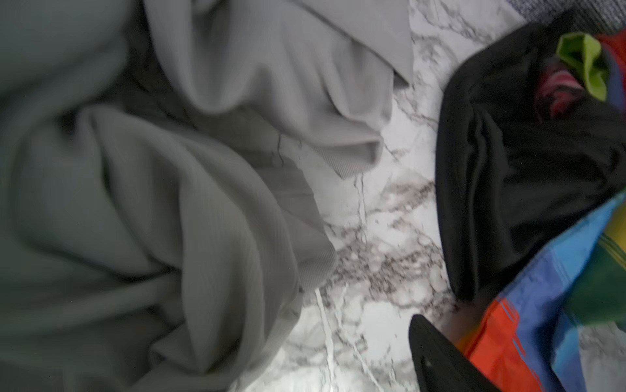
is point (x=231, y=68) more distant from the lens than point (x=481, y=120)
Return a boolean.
false
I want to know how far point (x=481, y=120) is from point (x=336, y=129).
Looks like 13.6 cm.
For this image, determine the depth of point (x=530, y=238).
Estimated at 17.0 cm.
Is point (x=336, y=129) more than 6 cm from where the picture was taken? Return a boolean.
true
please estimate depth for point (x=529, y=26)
It's roughly 25.4 cm from the lens.
